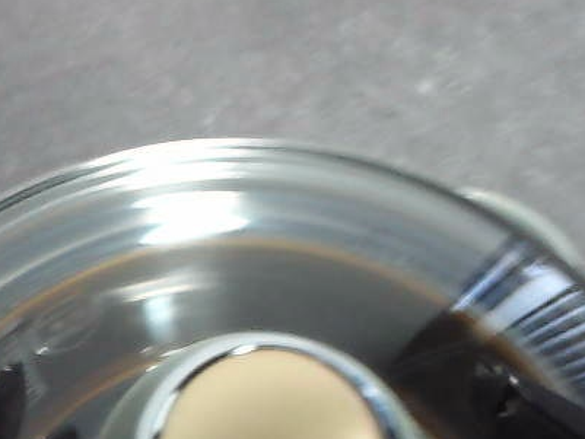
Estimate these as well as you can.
> What's the depth to the spot at pixel x=64, y=19?
That's 485mm.
> Which is farther from the spot the photo was taken from, the spot at pixel x=579, y=280 or the spot at pixel x=124, y=32?
The spot at pixel x=124, y=32 is the farther one.
> Of the spot at pixel x=54, y=285 and the spot at pixel x=574, y=8, which is a longer way from the camera?
I'd go with the spot at pixel x=574, y=8.
> Q: distance between the spot at pixel x=579, y=280 and the spot at pixel x=54, y=285?
Roughly 165mm.
